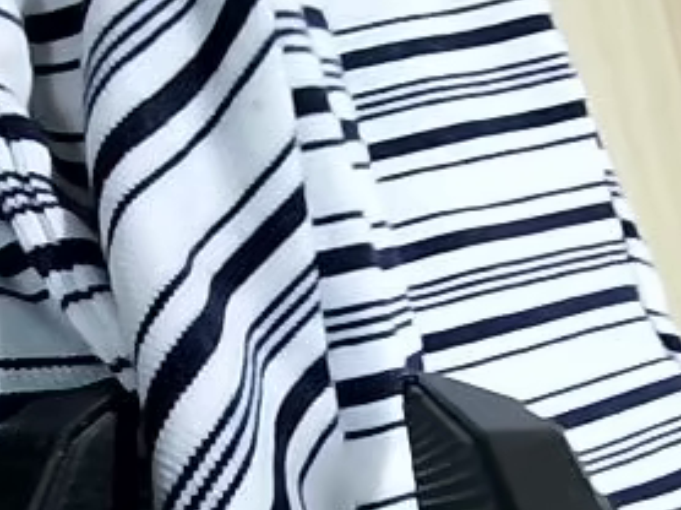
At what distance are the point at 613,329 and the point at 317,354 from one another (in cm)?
9.2

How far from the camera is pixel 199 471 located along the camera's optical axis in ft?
0.284

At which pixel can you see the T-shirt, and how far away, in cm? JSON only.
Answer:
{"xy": [493, 136], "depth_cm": 17.4}

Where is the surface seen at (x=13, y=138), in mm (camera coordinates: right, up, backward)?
(-44, 16, -101)

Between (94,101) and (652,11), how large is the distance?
250 mm

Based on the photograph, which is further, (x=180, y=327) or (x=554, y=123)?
(x=554, y=123)

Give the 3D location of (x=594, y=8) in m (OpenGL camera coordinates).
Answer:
(0.083, 0.080, -0.263)

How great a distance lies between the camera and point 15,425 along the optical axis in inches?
2.93

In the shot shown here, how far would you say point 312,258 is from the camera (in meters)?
0.107

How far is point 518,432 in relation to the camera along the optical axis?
74 millimetres

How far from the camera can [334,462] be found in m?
0.103

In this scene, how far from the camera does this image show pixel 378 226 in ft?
0.370

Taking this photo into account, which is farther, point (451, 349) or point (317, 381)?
point (451, 349)

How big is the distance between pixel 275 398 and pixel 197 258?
2.2 centimetres

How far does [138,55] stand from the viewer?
0.363ft

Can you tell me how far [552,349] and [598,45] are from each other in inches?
5.19

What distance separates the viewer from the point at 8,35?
0.350 feet
